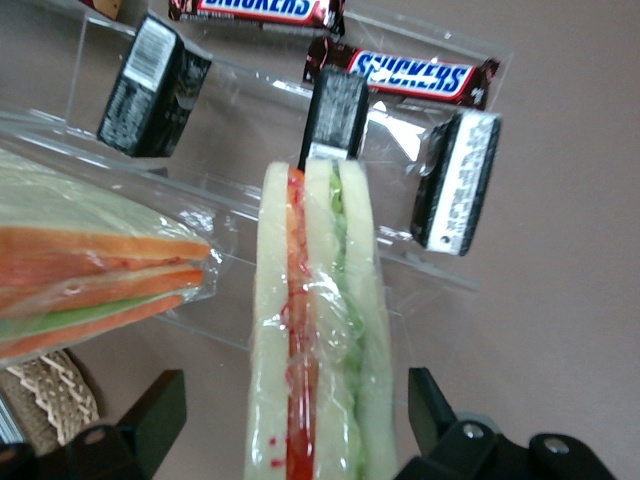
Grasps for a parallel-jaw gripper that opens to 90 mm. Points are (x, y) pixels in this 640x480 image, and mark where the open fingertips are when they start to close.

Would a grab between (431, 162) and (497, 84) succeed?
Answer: No

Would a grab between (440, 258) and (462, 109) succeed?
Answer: Yes

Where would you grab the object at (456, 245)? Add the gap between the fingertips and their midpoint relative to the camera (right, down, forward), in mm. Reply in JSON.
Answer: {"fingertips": [[401, 176], [491, 194]], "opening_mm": 54, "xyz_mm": [73, -33, 229]}

